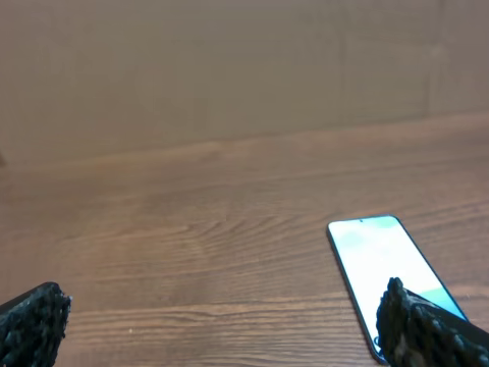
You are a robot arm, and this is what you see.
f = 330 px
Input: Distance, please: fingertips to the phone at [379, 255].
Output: It measures 264 mm.
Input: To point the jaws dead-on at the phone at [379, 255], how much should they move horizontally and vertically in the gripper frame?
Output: It's 145 mm to the right and 126 mm down.
